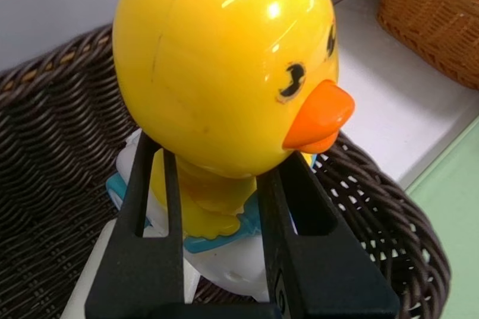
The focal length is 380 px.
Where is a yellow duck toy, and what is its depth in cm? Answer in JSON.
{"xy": [224, 30], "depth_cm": 9.0}
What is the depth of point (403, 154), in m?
0.305
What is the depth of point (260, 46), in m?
0.091
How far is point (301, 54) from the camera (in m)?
0.095
